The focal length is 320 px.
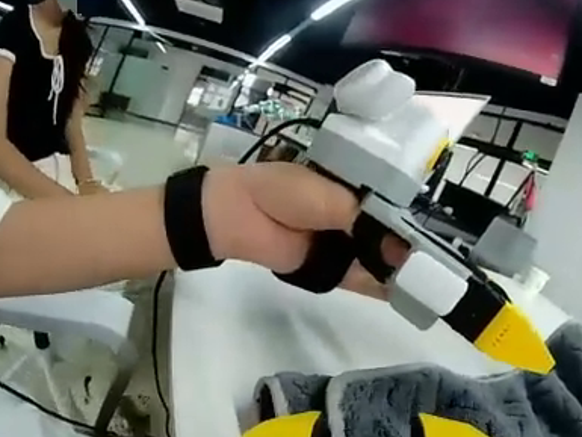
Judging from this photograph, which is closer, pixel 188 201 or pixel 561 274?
pixel 188 201

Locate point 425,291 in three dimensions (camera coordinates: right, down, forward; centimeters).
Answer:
(6.5, 3.5, 14.3)

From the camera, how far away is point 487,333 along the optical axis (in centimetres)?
13.1

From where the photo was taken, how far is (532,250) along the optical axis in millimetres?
1994

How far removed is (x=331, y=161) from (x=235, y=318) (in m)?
0.115

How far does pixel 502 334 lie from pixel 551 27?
2.118 feet

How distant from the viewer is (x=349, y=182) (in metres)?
0.171

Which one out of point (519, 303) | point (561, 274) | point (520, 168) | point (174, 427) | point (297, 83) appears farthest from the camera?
point (297, 83)

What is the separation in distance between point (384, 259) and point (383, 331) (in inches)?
4.55

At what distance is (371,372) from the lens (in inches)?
5.81

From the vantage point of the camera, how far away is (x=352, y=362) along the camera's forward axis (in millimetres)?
192

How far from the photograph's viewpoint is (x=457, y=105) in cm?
59.7

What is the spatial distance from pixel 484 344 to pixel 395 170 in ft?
0.335

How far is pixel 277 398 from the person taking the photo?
4.74 inches

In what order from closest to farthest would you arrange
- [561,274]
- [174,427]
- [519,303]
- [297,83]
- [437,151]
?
1. [174,427]
2. [437,151]
3. [519,303]
4. [561,274]
5. [297,83]

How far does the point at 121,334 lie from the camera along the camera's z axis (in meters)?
0.291

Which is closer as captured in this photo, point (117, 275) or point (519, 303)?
point (117, 275)

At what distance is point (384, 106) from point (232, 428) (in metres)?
0.175

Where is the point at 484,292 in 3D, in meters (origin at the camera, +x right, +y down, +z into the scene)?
(0.096, 0.035, 0.135)

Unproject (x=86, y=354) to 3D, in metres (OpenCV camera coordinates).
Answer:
(-0.235, 0.133, 0.278)

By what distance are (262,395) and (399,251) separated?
9.9 centimetres

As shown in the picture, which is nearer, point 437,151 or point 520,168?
point 437,151

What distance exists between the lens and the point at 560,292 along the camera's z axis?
187.5 cm
